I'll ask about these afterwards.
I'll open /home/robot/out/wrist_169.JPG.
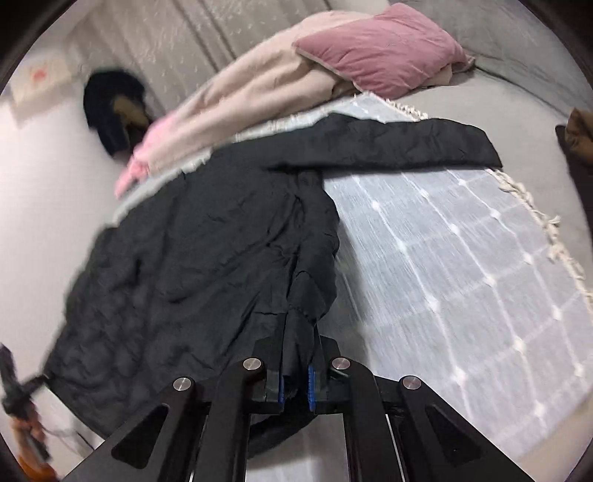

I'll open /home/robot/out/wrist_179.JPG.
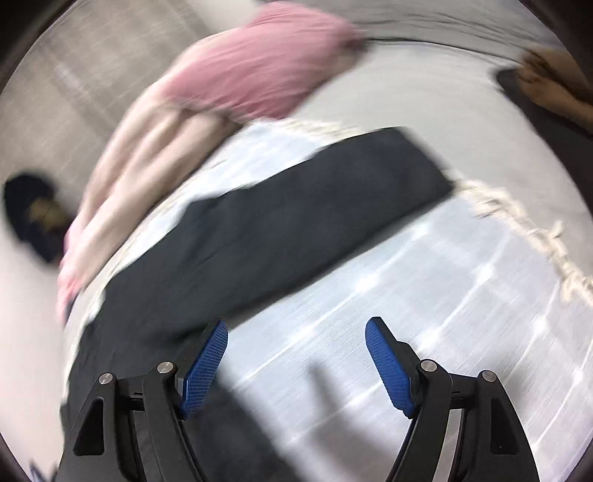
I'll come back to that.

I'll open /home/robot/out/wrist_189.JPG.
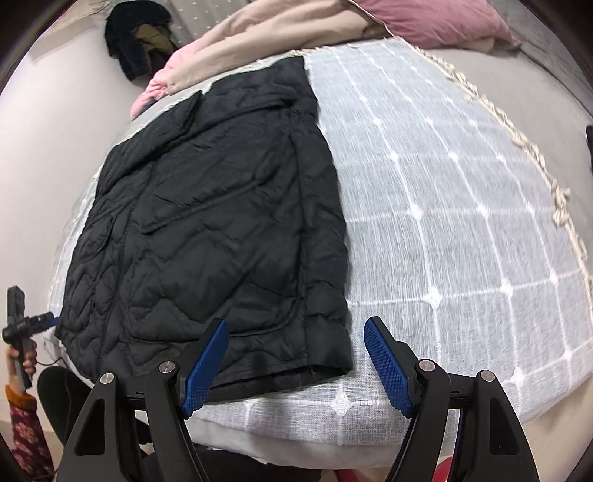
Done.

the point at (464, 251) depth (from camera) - 15 cm
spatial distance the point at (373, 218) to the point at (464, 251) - 9 cm
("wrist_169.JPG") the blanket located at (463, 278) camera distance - 18 cm
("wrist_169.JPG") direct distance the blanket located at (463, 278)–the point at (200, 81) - 245 cm
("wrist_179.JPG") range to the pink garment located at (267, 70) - 39 cm
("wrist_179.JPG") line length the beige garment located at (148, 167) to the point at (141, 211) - 12 cm
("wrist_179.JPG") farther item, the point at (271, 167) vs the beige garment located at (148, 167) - the beige garment located at (148, 167)
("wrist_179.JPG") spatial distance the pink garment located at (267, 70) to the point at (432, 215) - 49 cm
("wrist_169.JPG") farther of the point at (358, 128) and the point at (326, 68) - the point at (326, 68)
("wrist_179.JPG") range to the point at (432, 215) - 18 cm
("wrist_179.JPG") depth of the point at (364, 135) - 24 cm
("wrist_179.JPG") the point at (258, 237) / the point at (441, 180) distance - 20 cm
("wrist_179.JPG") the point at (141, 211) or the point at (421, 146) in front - the point at (421, 146)
